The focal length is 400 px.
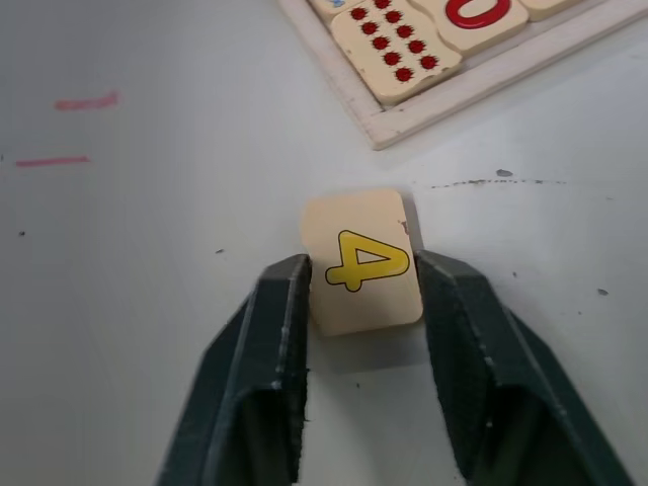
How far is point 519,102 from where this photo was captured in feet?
0.371

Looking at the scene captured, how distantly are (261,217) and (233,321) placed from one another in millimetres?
44

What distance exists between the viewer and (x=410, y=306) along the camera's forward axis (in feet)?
0.312

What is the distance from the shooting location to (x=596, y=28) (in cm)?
11.7

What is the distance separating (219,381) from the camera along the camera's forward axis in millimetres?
61

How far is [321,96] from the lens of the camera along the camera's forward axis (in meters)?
0.119

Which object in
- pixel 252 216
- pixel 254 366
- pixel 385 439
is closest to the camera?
pixel 254 366

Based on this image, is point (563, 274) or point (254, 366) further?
point (563, 274)

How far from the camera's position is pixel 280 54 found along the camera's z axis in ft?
0.409

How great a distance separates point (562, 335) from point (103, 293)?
118mm

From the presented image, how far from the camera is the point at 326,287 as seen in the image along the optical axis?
0.098 meters

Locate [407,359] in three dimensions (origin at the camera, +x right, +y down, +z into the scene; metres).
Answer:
(0.021, 0.030, 0.095)

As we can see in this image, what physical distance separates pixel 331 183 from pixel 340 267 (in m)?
0.026

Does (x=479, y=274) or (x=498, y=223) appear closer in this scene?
(x=479, y=274)

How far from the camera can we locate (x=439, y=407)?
0.295ft

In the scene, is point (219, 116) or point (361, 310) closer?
point (361, 310)

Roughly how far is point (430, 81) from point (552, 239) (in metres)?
0.057

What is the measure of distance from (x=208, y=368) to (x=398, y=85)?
0.305 feet

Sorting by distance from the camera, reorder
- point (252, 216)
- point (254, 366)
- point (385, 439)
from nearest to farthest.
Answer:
point (254, 366)
point (385, 439)
point (252, 216)

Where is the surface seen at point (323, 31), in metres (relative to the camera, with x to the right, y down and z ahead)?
(0.001, -0.066, 0.124)

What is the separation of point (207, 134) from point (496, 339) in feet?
0.317

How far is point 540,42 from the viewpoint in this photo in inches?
4.57

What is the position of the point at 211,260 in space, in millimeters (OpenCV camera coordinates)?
(-30, 6, 106)
